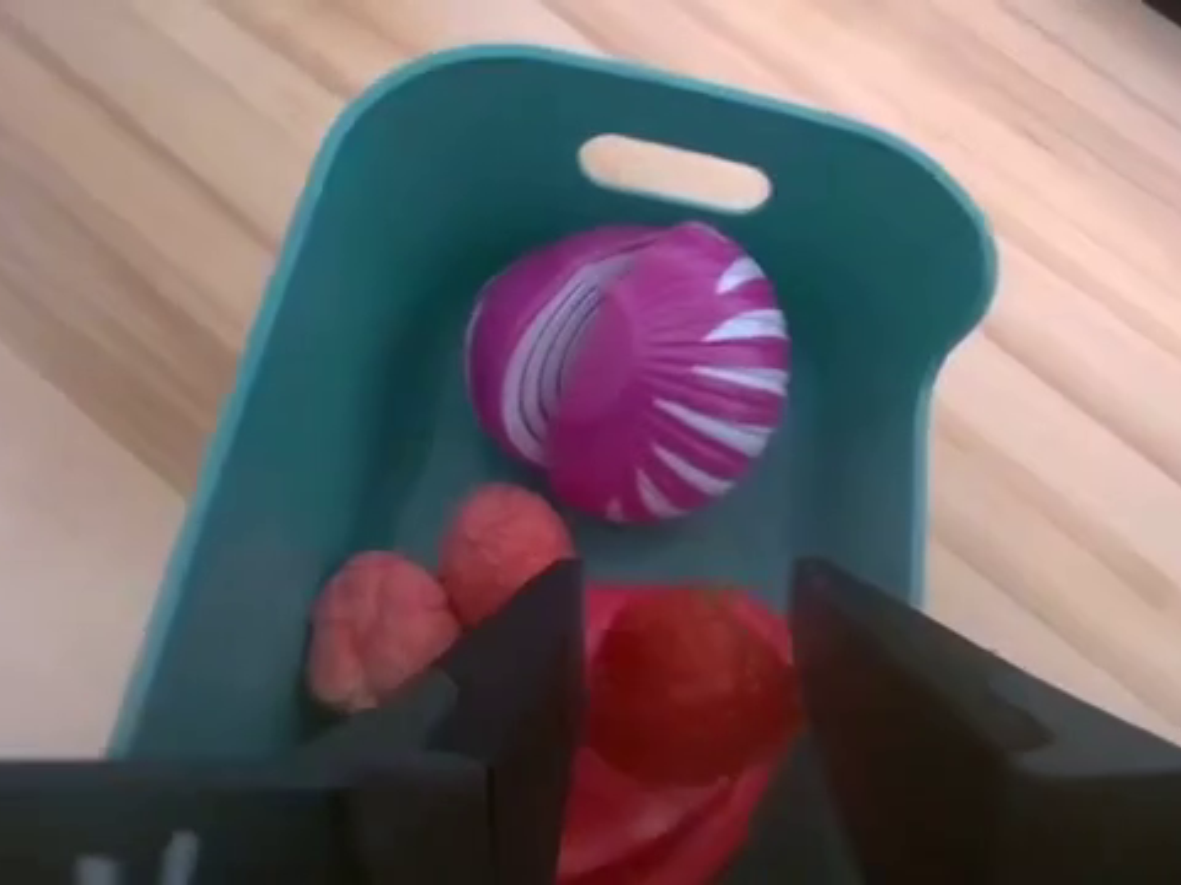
Q: When a scanner sweeps this picture from top to bottom, does it reach the purple striped ball seen at x=631, y=369 later than the red fruit seen at x=687, y=682?
A: no
Q: A horizontal line sweeps down the photo from the top edge. Which of the red fruit seen at x=687, y=682 or the purple striped ball seen at x=631, y=369 does it touch first?
A: the purple striped ball
Q: Which way does the tub seen at x=335, y=369 travel if it's shoved outward, away from the photo's middle, right or left?
A: left
Q: To get the tub seen at x=335, y=369 more centred, should the arm rotate the camera a bit left?
A: yes
